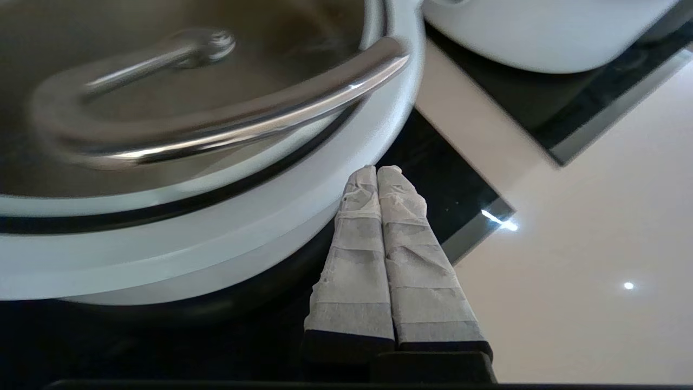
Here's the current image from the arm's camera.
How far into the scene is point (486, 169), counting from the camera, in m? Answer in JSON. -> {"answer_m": 0.342}
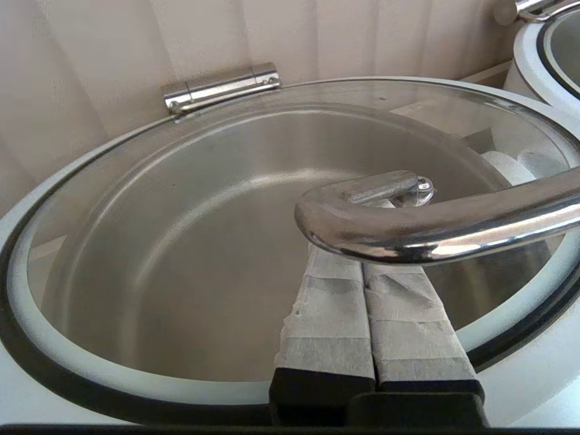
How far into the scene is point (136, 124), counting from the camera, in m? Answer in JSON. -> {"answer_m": 0.399}
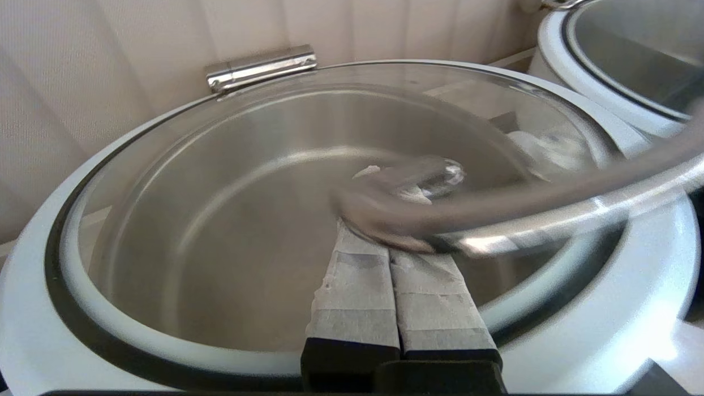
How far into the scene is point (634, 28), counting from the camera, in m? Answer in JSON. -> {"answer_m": 0.483}
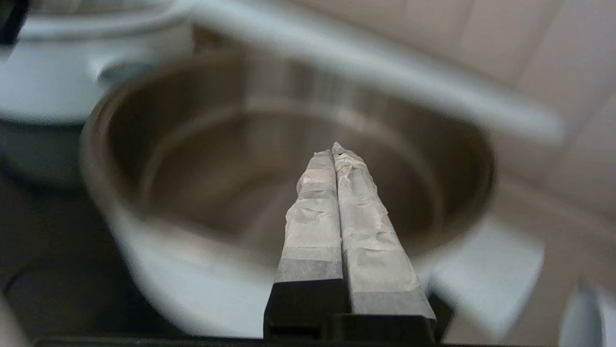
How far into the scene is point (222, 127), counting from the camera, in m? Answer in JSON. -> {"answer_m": 0.354}
